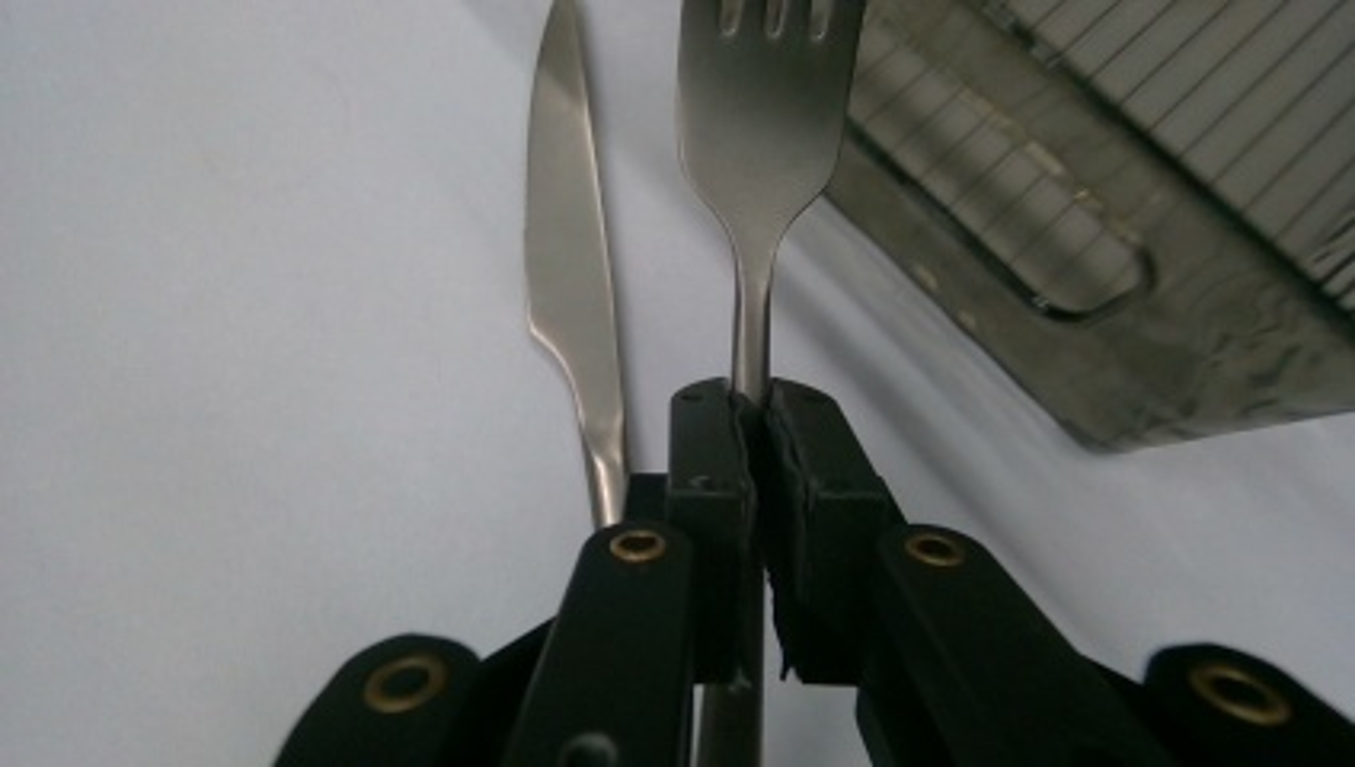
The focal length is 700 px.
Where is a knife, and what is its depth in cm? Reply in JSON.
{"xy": [570, 311], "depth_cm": 16.7}
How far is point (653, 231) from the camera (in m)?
0.173
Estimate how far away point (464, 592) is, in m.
0.154
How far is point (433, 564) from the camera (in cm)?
15.6
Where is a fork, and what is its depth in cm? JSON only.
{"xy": [765, 49], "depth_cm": 8.0}
